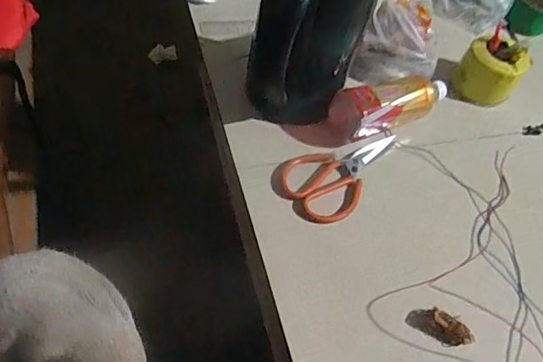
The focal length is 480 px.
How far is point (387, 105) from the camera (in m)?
0.672
